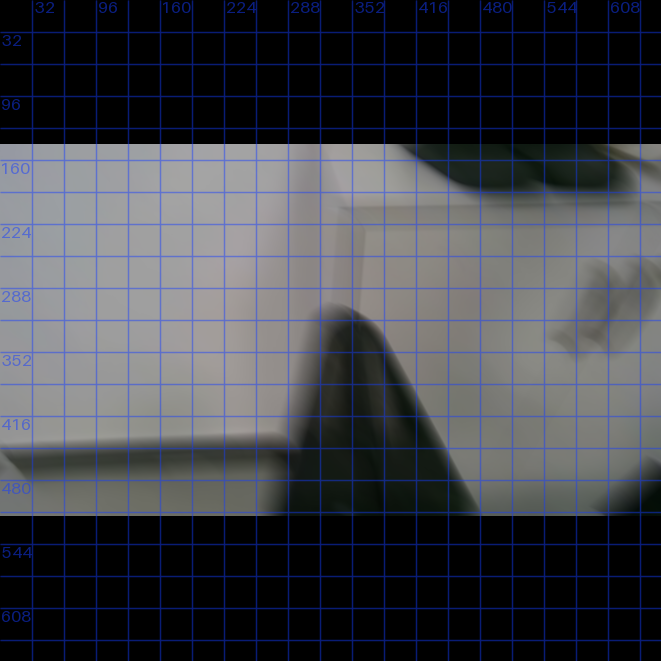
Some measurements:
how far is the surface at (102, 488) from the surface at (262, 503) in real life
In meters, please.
0.31
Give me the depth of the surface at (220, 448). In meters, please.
0.72
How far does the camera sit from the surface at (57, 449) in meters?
0.69
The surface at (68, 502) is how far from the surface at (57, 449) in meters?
0.10
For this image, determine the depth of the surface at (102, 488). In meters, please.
0.69
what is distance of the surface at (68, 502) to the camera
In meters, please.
0.67
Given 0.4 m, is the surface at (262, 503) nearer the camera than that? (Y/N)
N
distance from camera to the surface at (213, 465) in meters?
0.73
